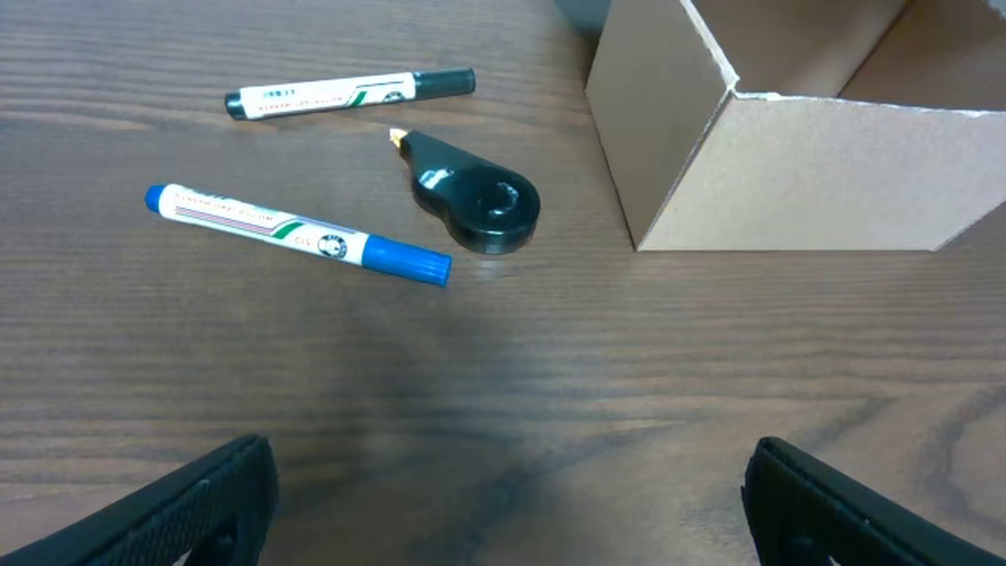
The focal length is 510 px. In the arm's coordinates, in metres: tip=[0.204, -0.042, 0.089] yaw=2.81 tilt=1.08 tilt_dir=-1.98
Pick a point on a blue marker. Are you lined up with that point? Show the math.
Blue marker: pixel (280, 228)
Spot straight below the gripper: (457, 548)
Error right in the image ≈ -0.088 m
Error up in the image ≈ 0.123 m
Image right, in the arm's axes = (cos(yaw), sin(yaw)) = (cos(2.81), sin(2.81)) = (-0.946, 0.326)
Image up, in the arm's axes = (-sin(yaw), cos(yaw)) = (-0.326, -0.946)
Move = error right × image right + error up × image up = -0.088 × (-0.946, 0.326) + 0.123 × (-0.326, -0.946) = (0.043, -0.145) m
Goal = tip + move = (0.204, -0.042) + (0.043, -0.145) = (0.247, -0.187) m
Distance to move = √(0.043² + (-0.145)²) = 0.151 m
Lined up (within 0.02 m)? 0.151 ≥ 0.02, so no
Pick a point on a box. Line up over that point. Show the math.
Box: pixel (802, 117)
Spot straight below the gripper: (457, 548)
Error right in the image ≈ 0.116 m
Error up in the image ≈ 0.138 m
Image right, in the arm's axes = (cos(yaw), sin(yaw)) = (cos(2.81), sin(2.81)) = (-0.946, 0.326)
Image up, in the arm's axes = (-sin(yaw), cos(yaw)) = (-0.326, -0.946)
Move = error right × image right + error up × image up = 0.116 × (-0.946, 0.326) + 0.138 × (-0.326, -0.946) = (-0.155, -0.093) m
Goal = tip + move = (0.204, -0.042) + (-0.155, -0.093) = (0.049, -0.135) m
Distance to move = √((-0.155)² + (-0.093)²) = 0.181 m
Lined up before the move (within 0.02 m)? 0.181 ≥ 0.02, so no
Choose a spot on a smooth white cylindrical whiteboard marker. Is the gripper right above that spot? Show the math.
Smooth white cylindrical whiteboard marker: pixel (257, 102)
Spot straight below the gripper: (457, 548)
Error right in the image ≈ -0.122 m
Error up in the image ≈ 0.206 m
Image right, in the arm's axes = (cos(yaw), sin(yaw)) = (cos(2.81), sin(2.81)) = (-0.946, 0.326)
Image up, in the arm's axes = (-sin(yaw), cos(yaw)) = (-0.326, -0.946)
Move = error right × image right + error up × image up = -0.122 × (-0.946, 0.326) + 0.206 × (-0.326, -0.946) = (0.048, -0.235) m
Goal = tip + move = (0.204, -0.042) + (0.048, -0.235) = (0.252, -0.277) m
Distance to move = √(0.048² + (-0.235)²) = 0.240 m
Lined up (within 0.02 m)? 0.240 ≥ 0.02, so no
